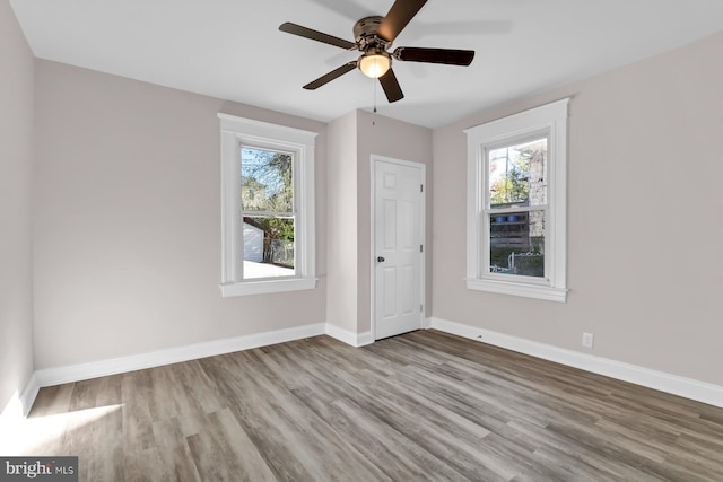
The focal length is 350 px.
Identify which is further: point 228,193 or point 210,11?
point 228,193

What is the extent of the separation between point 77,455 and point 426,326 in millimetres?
3608

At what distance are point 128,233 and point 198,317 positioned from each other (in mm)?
1033

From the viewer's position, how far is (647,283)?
112 inches

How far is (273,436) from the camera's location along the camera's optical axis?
2164 millimetres

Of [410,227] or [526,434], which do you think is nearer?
[526,434]

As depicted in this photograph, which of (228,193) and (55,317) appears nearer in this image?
(55,317)

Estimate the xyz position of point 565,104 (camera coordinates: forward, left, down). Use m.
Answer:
(3.27, -1.92, -1.28)

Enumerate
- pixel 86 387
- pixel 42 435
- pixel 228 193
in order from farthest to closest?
pixel 228 193, pixel 86 387, pixel 42 435

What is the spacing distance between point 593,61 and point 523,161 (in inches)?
43.1

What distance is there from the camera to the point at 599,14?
2.27 metres

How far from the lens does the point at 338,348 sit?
383cm

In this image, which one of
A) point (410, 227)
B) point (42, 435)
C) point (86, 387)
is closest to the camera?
point (42, 435)

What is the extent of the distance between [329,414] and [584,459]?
60.6 inches

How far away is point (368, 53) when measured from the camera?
219 cm

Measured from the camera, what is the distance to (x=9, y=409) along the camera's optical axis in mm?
2164

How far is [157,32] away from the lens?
2455 mm

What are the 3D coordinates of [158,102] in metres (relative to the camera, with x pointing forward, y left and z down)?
(3.29, 1.92, -1.31)

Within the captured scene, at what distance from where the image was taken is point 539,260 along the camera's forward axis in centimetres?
362

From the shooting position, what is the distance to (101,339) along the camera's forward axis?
3.04 m

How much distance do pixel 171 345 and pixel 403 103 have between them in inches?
135

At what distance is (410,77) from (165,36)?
196cm

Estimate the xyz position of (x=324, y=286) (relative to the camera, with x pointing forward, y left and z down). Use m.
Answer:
(4.40, 0.46, 0.57)
